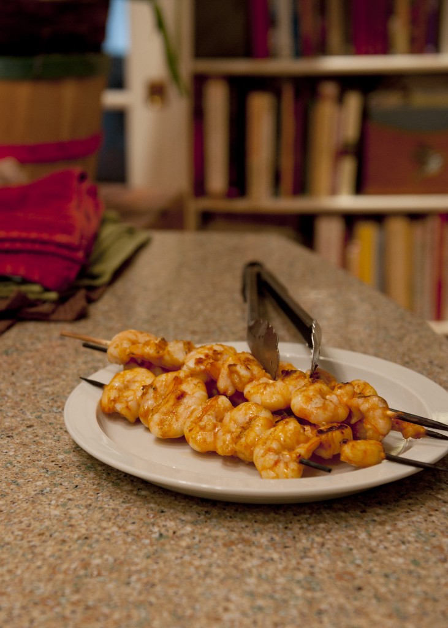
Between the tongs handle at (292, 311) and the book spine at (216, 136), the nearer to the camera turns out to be the tongs handle.
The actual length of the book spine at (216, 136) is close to 217 mm.
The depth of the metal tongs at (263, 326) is 779 mm.
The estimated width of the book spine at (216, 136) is 44 mm.
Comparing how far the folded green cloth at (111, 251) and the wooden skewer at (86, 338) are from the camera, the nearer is the wooden skewer.
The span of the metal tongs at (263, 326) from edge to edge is 48 mm.
